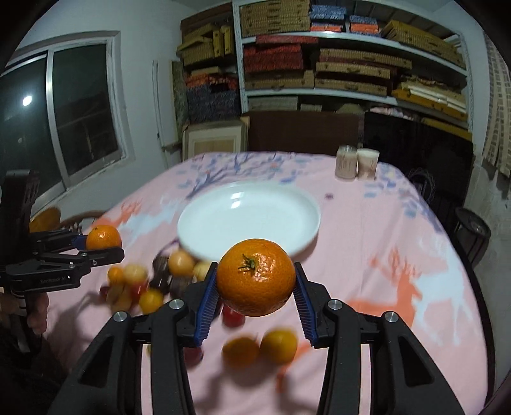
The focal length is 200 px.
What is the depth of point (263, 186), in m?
0.451
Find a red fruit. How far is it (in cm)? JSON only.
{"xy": [231, 319], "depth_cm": 20.0}
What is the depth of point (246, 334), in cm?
19.9
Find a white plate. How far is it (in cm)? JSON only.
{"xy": [236, 212], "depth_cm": 41.1}
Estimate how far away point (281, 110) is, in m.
1.309
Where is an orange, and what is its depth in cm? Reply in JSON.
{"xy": [256, 277], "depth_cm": 9.7}
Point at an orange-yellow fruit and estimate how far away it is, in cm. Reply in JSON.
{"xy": [240, 352], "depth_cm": 15.7}
